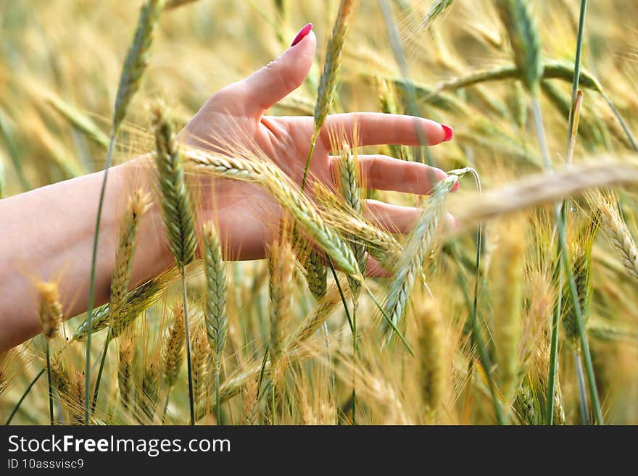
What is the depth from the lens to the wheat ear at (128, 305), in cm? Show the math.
Edge pixels: (74, 332), (177, 275)
Actual size across the view: about 6.6 cm
Size in pixels = sqrt((177 - 74)^2 + (332 - 275)^2) = 118 px
Focal length: about 1570 px
Depth = focal length * actual size / size in pixels = 1570 * 6.6 / 118 = 87.8 cm
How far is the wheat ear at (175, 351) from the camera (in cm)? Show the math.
Edge pixels: (177, 305), (172, 387)
Actual size across the view: about 4.6 cm
Size in pixels = sqrt((177 - 172)^2 + (387 - 305)^2) = 82 px
Depth = focal length * actual size / size in pixels = 1570 * 4.6 / 82 = 88.1 cm
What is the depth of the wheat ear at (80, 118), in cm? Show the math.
Edge pixels: (45, 96), (109, 141)
Actual size across the view: about 5.5 cm
Size in pixels = sqrt((109 - 45)^2 + (141 - 96)^2) = 78 px
Depth = focal length * actual size / size in pixels = 1570 * 5.5 / 78 = 110.7 cm
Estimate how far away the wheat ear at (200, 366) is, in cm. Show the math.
Edge pixels: (201, 324), (201, 418)
Actual size across the view: about 5.2 cm
Size in pixels = 418 - 324 = 94 px
Depth = focal length * actual size / size in pixels = 1570 * 5.2 / 94 = 86.9 cm
